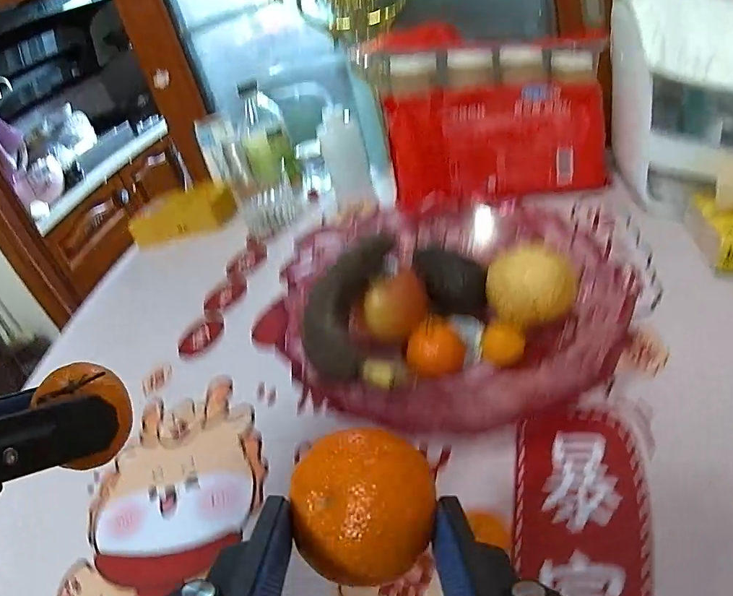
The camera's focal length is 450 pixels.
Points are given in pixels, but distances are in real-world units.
Point 380,258 and point 367,575 are 10.5 in apart.
Point 599,278 and point 351,386 are 8.5 in apart.
Point 110,314 and point 393,200 are 17.0 in apart.
Between point 367,575 and point 351,386, the lens is nearest to point 367,575.
Point 110,314 sits 22.1 in from the camera.
From the lens, point 676,573 is about 7.2 in away.
Point 599,278 sits 12.6 in from the camera.
Point 393,200 is at a depth of 23.8 in.
